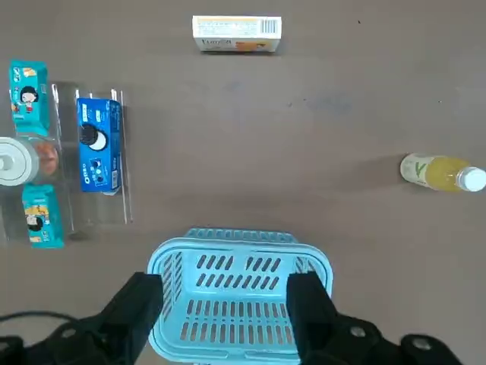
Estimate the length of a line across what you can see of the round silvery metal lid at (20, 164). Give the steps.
Physical span ~ 7.5 cm
Endpoints: (20, 138), (20, 184)
Apparent span = 184 - 138 = 46 px
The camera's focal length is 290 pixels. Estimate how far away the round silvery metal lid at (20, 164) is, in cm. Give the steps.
Distance from the camera = focal length * physical span / apparent span = 290 * 7.5 / 46 = 47.3 cm
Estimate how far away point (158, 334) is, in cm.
53.5
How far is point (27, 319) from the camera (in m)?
0.708
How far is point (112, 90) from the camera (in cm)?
61.8
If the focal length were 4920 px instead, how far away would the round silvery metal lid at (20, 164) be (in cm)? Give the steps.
Distance from the camera = focal length * physical span / apparent span = 4920 * 7.5 / 46 = 802.2 cm
